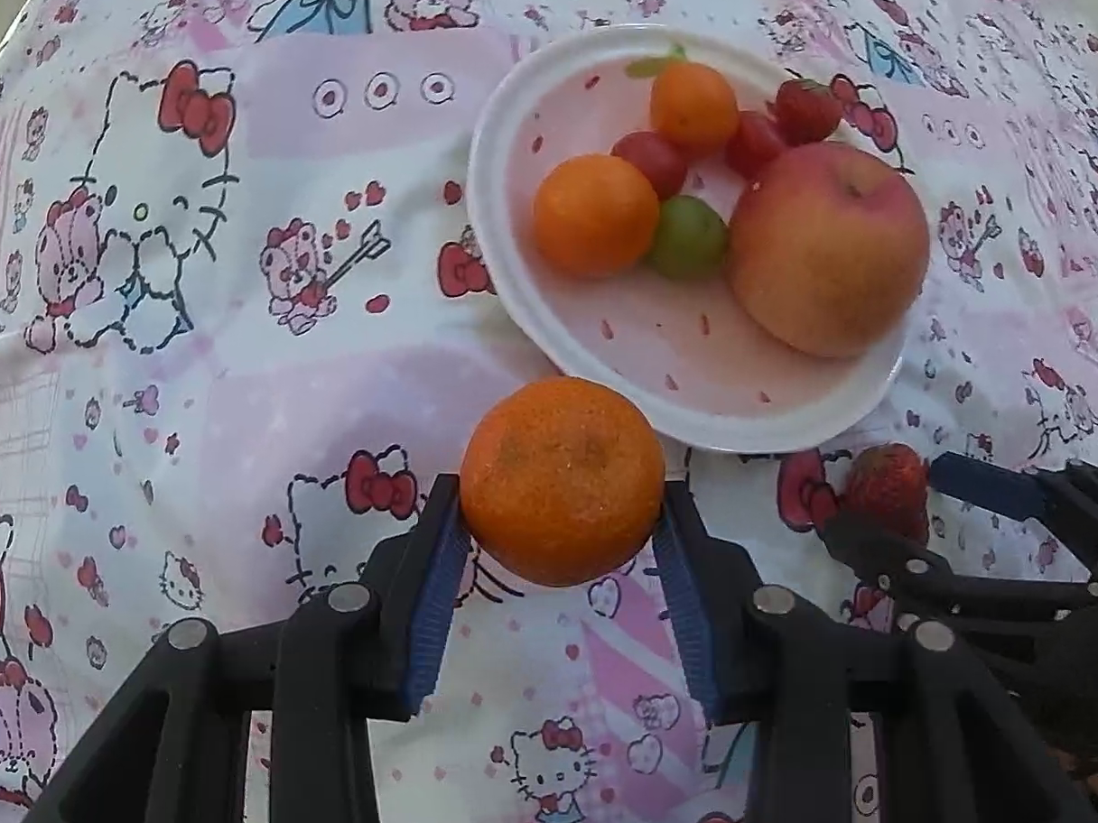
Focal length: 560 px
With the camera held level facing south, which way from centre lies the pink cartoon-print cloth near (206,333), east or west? east
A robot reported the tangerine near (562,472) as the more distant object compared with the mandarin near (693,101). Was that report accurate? no
